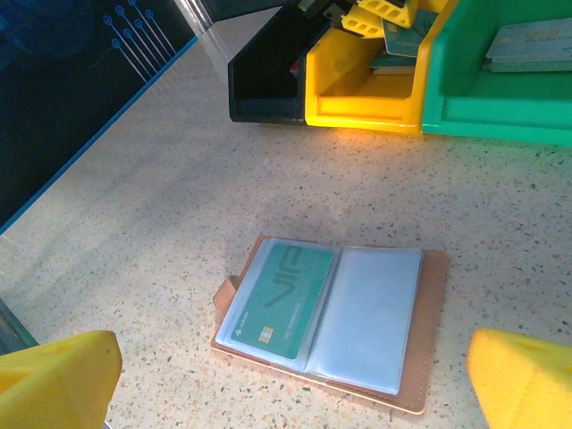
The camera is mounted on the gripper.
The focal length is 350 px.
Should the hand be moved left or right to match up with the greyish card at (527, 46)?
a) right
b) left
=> a) right
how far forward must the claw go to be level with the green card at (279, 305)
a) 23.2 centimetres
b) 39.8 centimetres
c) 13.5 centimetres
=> c) 13.5 centimetres
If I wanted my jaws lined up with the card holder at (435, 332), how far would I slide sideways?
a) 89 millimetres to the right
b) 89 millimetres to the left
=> a) 89 millimetres to the right
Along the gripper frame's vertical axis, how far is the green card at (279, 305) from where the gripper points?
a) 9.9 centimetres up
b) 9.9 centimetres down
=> b) 9.9 centimetres down
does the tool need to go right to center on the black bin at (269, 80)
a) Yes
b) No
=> b) No
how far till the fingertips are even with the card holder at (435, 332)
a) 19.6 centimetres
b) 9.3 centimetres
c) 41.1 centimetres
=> b) 9.3 centimetres
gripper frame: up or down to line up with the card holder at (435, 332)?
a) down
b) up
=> a) down
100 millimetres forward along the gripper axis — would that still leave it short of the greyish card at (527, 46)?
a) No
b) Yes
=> b) Yes
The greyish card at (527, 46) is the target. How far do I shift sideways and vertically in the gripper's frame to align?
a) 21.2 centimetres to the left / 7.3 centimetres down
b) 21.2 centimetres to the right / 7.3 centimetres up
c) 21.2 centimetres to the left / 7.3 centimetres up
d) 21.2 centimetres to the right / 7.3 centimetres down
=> b) 21.2 centimetres to the right / 7.3 centimetres up
